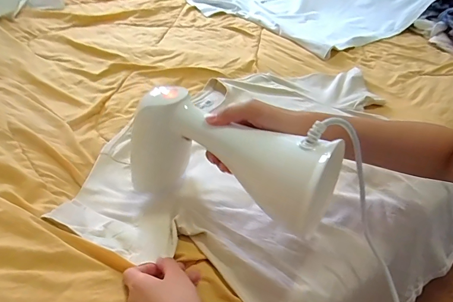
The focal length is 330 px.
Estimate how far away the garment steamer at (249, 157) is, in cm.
42.9
